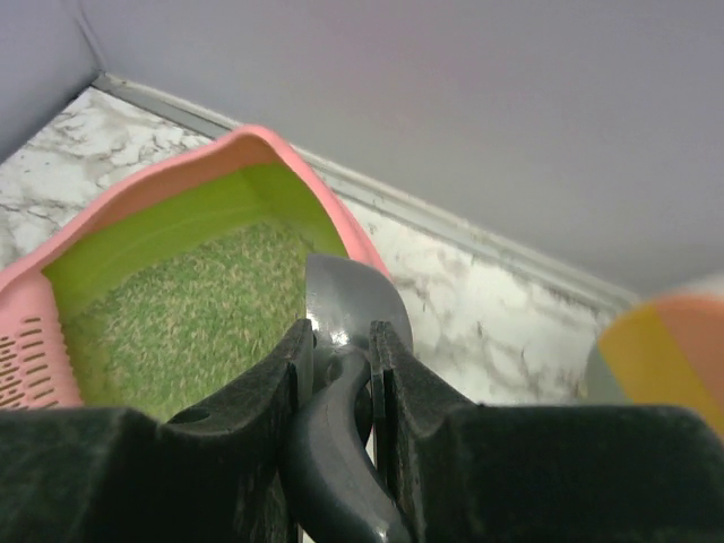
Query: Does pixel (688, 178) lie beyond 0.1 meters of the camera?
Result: yes
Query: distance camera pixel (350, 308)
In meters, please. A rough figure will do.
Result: approx. 0.16 meters
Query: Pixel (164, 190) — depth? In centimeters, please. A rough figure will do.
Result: approx. 42 centimeters
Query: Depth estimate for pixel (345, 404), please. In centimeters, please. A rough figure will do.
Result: approx. 8 centimeters
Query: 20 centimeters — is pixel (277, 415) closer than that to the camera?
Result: yes
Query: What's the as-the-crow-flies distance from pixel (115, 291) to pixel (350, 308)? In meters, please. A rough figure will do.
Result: approx. 0.41 meters
